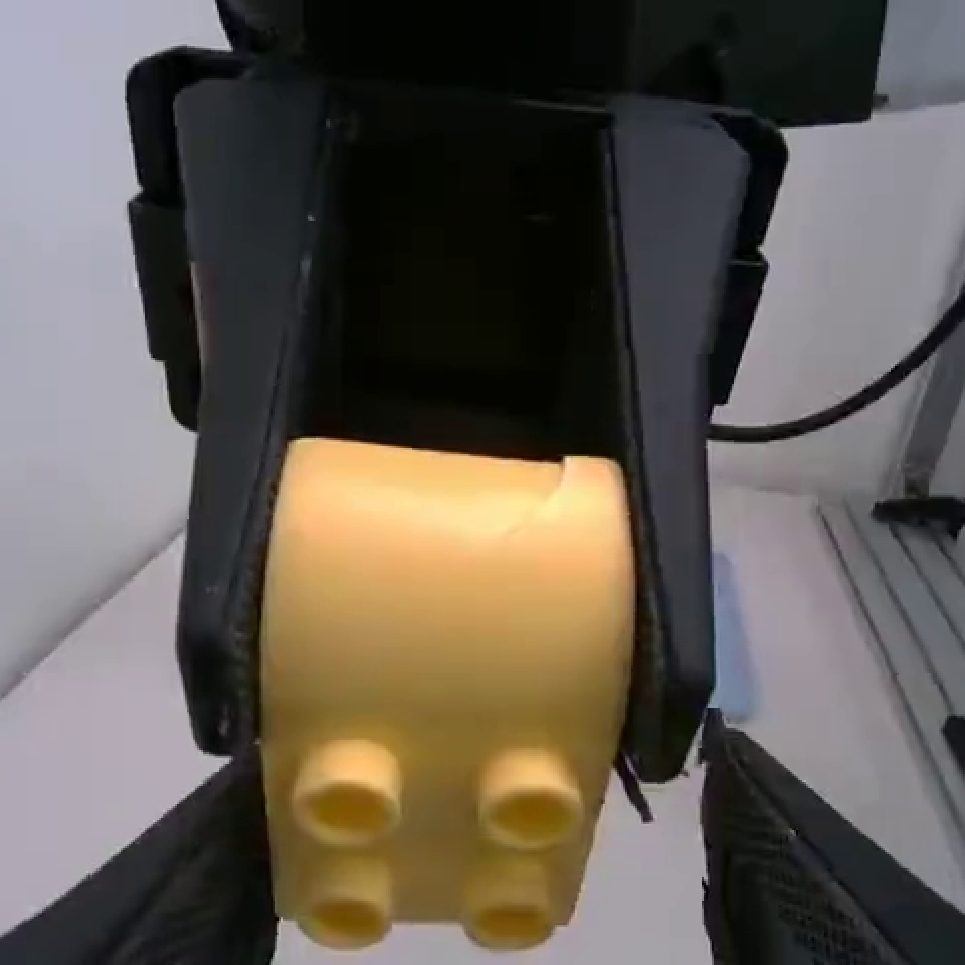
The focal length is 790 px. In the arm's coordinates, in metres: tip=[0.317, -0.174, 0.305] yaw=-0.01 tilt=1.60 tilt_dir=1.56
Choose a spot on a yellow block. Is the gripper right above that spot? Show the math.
Yellow block: at (441, 646)
Where the gripper would land: (497, 774)
Error right in the picture ≈ -0.005 m
Error up in the picture ≈ -0.019 m, after correcting for the viewing angle (in raw pixels, the point is above the landing spot)
Picture right, in the arm's axes = (cos(yaw), sin(yaw)) = (cos(-0.01), sin(-0.01)) = (1.000, -0.010)
Picture up, in the arm's axes = (-sin(yaw), cos(yaw)) = (0.010, 1.000)
Move = error right × picture right + error up × picture up = -0.005 × (1.000, -0.010) + (-0.019) × (0.010, 1.000) = (-0.005, -0.019) m
Goal = tip + move = (0.317, -0.174) + (-0.005, -0.019) = (0.312, -0.193) m
Distance to move = √((-0.005)² + (-0.019)²) = 0.01965 m
Lined up (within 0.02 m)? 0.01965 < 0.02, so yes
